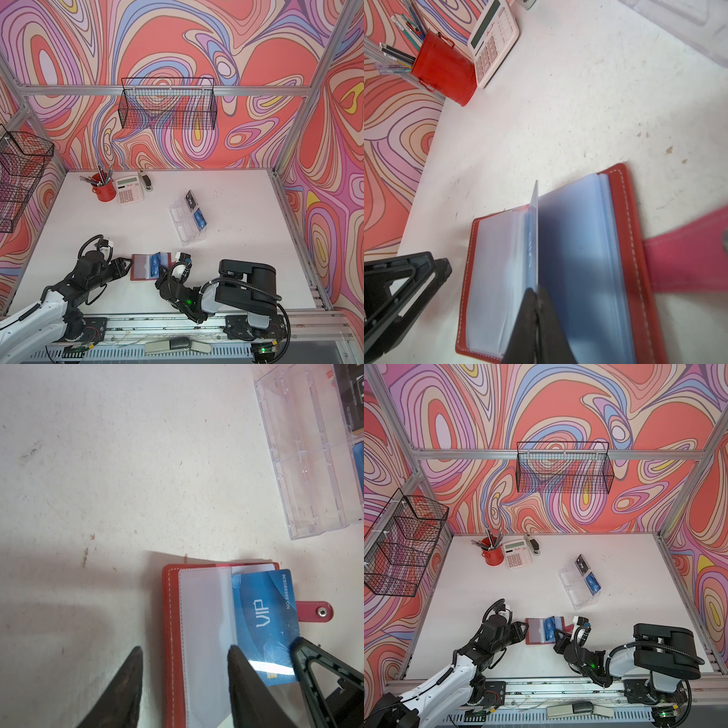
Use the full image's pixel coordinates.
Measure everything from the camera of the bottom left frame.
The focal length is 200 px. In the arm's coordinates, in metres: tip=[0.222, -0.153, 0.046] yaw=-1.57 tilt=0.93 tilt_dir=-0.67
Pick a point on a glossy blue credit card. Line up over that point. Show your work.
Glossy blue credit card: pixel (261, 613)
Going straight down, the gripper lands at: (143, 644)
Gap right in the picture ≈ 0.096 m
Gap up in the picture ≈ 0.012 m
Picture right, in the arm's axes = (cos(yaw), sin(yaw)) = (cos(-1.57), sin(-1.57)) = (0.001, -1.000)
Picture up, in the arm's axes = (-sin(yaw), cos(yaw)) = (1.000, 0.001)
Move = gap right × picture right + gap up × picture up = 0.096 × (0.001, -1.000) + 0.012 × (1.000, 0.001) = (0.012, -0.096) m
Goal = tip + move = (0.222, -0.153) + (0.012, -0.096) = (0.234, -0.249) m
Length of the move = √(0.012² + (-0.096)²) = 0.097 m
Lined up before moving (within 0.02 m)? 0.097 ≥ 0.02, so no
